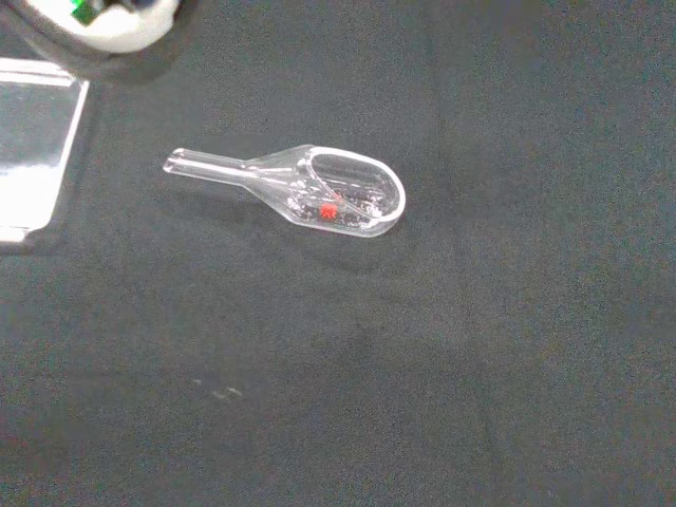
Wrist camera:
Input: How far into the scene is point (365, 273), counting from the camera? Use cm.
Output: 28.6 centimetres
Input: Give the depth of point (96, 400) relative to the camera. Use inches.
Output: 9.5 inches
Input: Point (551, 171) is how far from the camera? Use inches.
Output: 13.2 inches
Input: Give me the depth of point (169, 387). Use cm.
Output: 24.7 centimetres
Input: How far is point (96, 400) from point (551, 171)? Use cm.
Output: 24.0 centimetres
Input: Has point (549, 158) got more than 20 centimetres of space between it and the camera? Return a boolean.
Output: True
